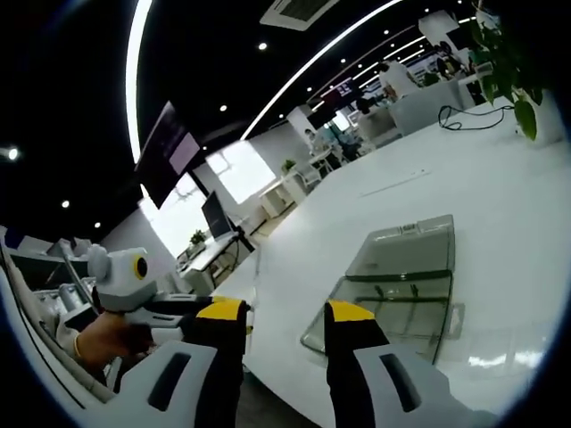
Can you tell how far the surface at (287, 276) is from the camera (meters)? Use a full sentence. In this image, the depth of the surface at (287, 276) is roughly 0.46 m.
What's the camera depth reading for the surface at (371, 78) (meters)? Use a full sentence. The surface at (371, 78) has a depth from the camera of 4.52 m.
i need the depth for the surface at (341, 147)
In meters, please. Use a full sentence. The surface at (341, 147) appears at a camera distance of 3.76 m.
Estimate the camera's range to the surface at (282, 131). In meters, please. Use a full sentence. The z-distance from the camera to the surface at (282, 131) is 6.11 m.
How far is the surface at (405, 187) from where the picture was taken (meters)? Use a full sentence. Seen from the camera, the surface at (405, 187) lies at a depth of 0.43 m.
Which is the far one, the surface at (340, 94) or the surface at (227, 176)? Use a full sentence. Of the surface at (340, 94) and the surface at (227, 176), the one farther from the camera is the surface at (227, 176).
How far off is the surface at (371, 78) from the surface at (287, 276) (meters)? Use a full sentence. As the crow flies, the surface at (287, 276) to the surface at (371, 78) is 6.90 m.
